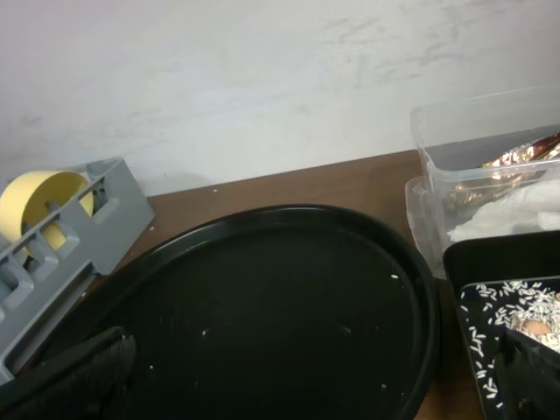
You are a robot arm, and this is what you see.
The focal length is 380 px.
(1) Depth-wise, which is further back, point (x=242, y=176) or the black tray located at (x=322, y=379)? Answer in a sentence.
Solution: Of point (x=242, y=176) and the black tray located at (x=322, y=379), the one sitting further away is point (x=242, y=176).
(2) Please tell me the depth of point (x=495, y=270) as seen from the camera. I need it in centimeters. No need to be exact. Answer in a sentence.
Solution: Relative to the camera, point (x=495, y=270) sits at a depth of 30 centimeters.
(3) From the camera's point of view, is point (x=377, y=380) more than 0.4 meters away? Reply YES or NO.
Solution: NO
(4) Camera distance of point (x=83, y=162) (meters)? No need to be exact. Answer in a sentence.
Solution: From where the picture was taken, point (x=83, y=162) is about 0.68 meters away.
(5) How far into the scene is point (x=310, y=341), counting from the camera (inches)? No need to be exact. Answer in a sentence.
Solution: Looking through the camera, point (x=310, y=341) is about 12 inches away.
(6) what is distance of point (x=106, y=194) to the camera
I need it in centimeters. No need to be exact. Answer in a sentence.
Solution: The distance between the lens and point (x=106, y=194) is 53 centimeters.
